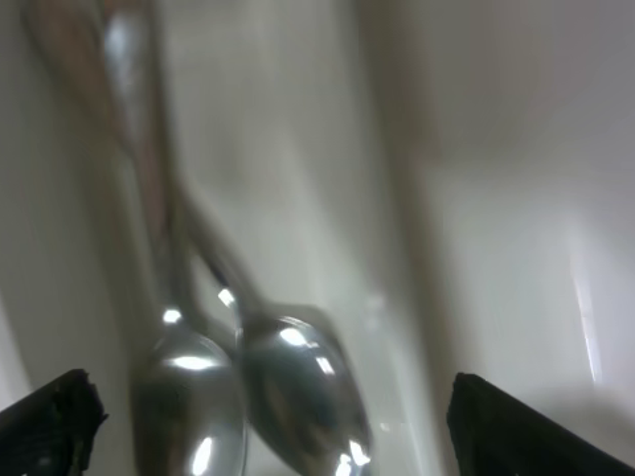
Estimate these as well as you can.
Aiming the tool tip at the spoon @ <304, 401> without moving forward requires 1.3 cm right and 5.2 cm down.
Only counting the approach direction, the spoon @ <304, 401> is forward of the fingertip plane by 4.9 cm.
